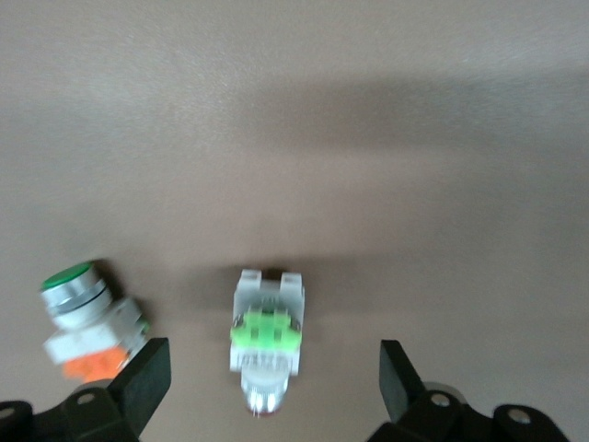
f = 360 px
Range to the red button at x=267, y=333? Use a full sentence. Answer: Relative to the camera, the red button at x=267, y=333 sits at a depth of 0.183 meters.
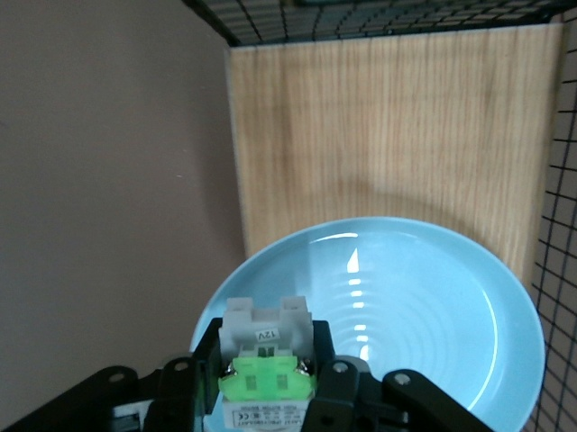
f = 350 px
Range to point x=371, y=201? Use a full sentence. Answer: Relative to the camera, point x=371, y=201 sits at a depth of 0.178 meters.
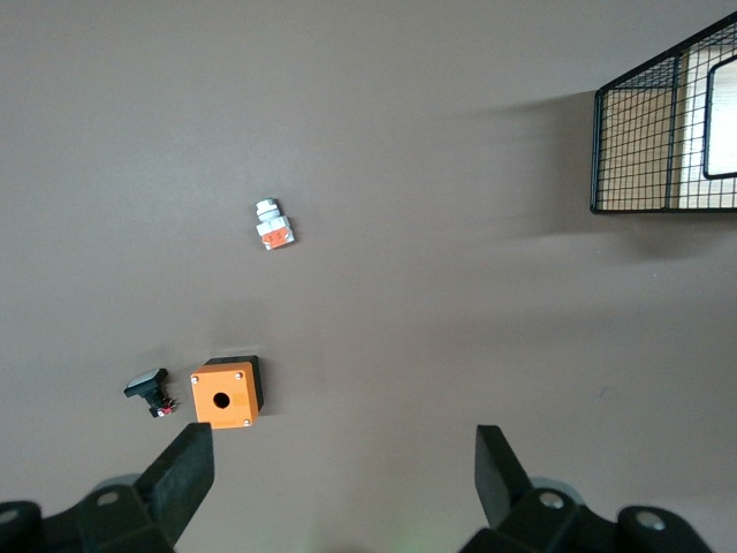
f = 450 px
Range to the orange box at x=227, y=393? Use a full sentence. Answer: Relative to the camera, the orange box at x=227, y=393 sits at a depth of 0.570 meters.
